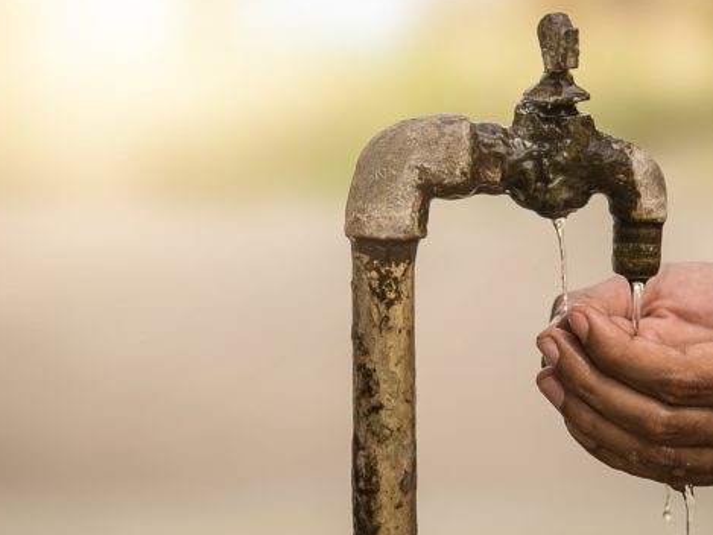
What would you say the width of the pipe elbow joint is, in inches?
Answer: 1.7 inches.
What's the end-to-end length of the pipe elbow joint, in inches?
Answer: 2.6 inches.
